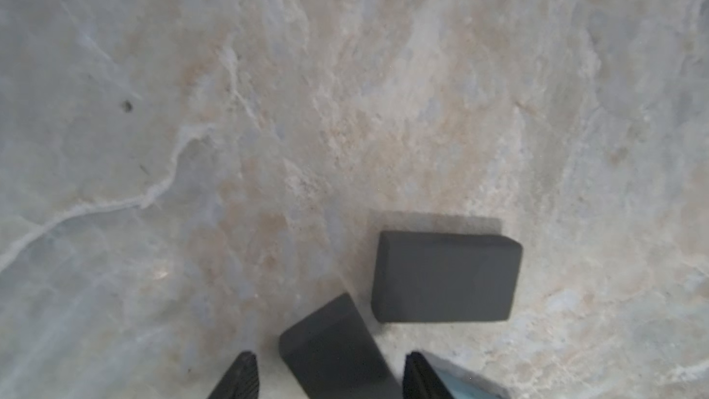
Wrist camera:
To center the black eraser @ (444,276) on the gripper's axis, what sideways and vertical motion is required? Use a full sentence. It's 3 cm right and 2 cm up in the gripper's frame.
